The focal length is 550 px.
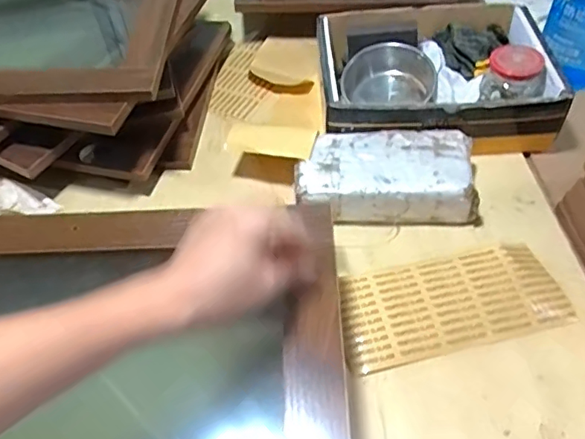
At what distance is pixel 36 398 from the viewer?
1.051ft

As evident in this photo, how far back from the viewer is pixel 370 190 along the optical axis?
62.8 cm

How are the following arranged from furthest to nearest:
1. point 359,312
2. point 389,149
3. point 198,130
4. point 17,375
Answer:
1. point 198,130
2. point 389,149
3. point 359,312
4. point 17,375

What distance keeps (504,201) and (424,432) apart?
0.32 m

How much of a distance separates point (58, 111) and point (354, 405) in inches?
18.46

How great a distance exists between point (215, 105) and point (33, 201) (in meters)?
0.29

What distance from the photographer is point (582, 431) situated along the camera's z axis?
0.50 m

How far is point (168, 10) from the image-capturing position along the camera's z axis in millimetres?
709

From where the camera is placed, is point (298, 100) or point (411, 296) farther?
point (298, 100)

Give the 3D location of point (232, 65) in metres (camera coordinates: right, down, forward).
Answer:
(-0.096, -0.247, 0.877)

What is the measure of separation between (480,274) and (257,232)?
0.33 m

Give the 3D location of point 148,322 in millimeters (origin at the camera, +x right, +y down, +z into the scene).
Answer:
(-90, 64, 343)

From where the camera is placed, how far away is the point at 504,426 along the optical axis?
508 mm

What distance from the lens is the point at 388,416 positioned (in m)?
0.52

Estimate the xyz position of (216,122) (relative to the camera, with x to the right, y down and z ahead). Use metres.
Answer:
(-0.112, -0.143, 0.806)

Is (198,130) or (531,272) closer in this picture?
(531,272)

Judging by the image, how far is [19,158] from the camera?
66.9 centimetres

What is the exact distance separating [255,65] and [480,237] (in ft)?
1.46

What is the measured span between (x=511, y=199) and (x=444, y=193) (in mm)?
123

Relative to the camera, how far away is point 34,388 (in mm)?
317

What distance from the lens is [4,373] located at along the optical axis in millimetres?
304

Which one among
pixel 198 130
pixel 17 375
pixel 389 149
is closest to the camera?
pixel 17 375

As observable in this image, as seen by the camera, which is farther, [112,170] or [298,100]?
[298,100]
